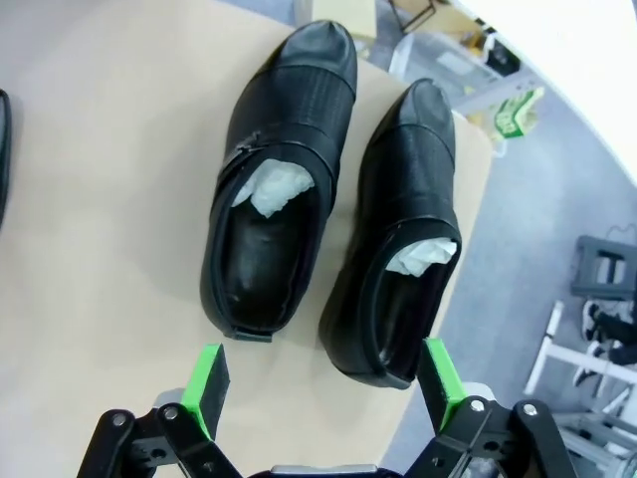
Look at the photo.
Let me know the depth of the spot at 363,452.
0.34 metres.
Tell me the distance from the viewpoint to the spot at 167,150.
0.27 metres.
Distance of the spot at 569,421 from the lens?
1.56 metres.
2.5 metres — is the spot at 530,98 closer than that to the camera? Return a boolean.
True
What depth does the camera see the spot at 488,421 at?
0.09 metres.
